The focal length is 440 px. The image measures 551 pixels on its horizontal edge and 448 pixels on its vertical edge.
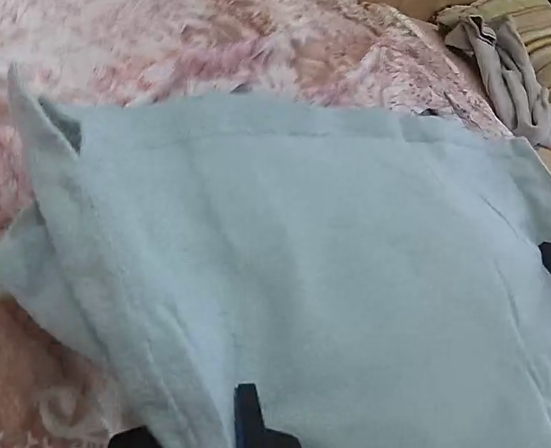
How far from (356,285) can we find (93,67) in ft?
0.50

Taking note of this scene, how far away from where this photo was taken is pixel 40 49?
0.19 meters

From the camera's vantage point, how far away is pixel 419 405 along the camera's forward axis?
0.484ft

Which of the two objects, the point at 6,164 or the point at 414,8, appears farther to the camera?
the point at 414,8

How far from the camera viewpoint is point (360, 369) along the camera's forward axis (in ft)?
0.48

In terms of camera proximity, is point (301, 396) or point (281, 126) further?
point (281, 126)

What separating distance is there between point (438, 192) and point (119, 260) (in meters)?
0.19

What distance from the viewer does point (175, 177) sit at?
0.16 metres

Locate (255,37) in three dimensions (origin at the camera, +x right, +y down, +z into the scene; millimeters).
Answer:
(-9, -119, 266)

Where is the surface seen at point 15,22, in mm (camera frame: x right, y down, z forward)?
(-134, -117, 195)

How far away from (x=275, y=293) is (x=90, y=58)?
0.14 m

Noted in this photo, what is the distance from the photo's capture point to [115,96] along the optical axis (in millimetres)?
185

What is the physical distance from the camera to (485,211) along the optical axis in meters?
0.25

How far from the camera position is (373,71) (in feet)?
1.12

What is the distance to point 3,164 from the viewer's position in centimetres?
13.9

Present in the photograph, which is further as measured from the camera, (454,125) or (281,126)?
(454,125)

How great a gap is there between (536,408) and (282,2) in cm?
32.0

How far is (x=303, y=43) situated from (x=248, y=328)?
233 mm

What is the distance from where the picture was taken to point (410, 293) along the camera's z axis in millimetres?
179

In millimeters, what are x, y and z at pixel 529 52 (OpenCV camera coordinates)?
(471, -328, 677)

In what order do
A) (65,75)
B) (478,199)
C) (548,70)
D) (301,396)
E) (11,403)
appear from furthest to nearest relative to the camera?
(548,70) → (478,199) → (65,75) → (301,396) → (11,403)

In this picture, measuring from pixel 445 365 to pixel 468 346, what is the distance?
0.067 feet

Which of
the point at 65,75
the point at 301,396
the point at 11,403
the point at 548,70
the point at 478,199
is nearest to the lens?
the point at 11,403
